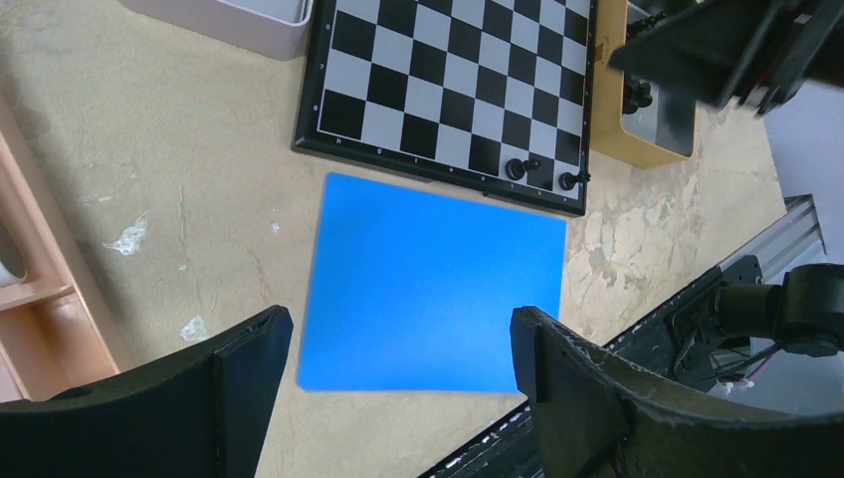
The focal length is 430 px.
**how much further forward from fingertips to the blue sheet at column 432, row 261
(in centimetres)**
~14.5 centimeters

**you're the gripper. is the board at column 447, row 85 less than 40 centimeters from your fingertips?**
yes

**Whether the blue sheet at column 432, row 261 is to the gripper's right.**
yes

